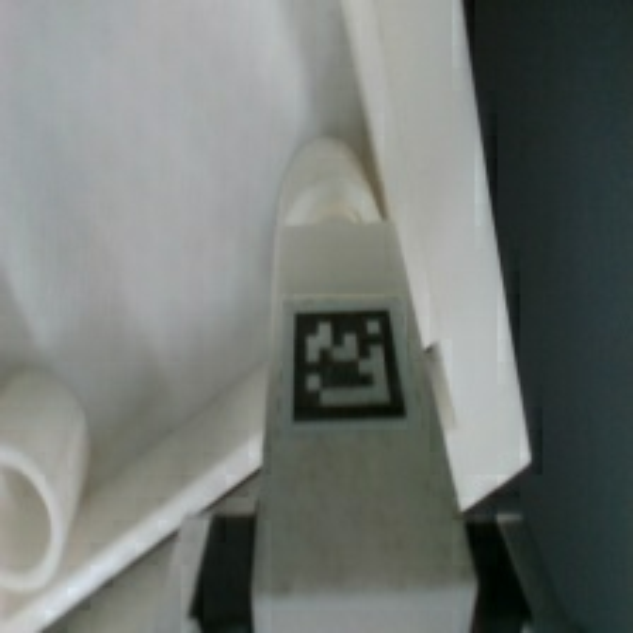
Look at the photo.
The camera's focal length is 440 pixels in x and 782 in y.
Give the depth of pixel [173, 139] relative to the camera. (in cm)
14.7 centimetres

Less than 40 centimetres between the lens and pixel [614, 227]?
yep

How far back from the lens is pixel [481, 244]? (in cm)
13.7 centimetres

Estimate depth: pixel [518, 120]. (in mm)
156 millimetres

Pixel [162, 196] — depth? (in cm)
15.1 centimetres

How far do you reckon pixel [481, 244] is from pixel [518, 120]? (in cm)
3.8 centimetres

